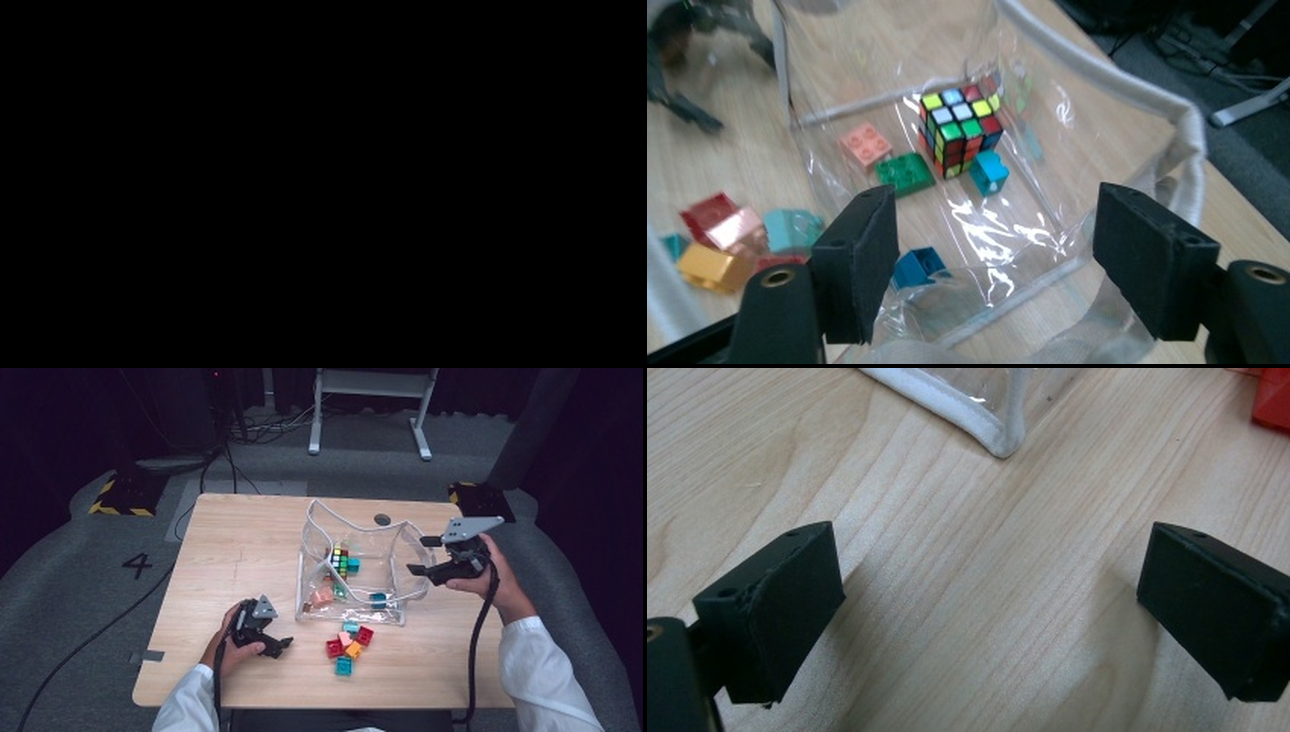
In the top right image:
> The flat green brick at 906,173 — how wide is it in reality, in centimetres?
4.4cm.
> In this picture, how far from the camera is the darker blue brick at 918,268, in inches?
9.6in.
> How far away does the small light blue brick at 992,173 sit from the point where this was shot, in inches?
11.6in.
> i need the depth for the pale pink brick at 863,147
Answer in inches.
11.7in.
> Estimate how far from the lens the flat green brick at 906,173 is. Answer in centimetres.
29.1cm.
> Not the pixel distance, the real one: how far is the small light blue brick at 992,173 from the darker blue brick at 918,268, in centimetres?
10.5cm.
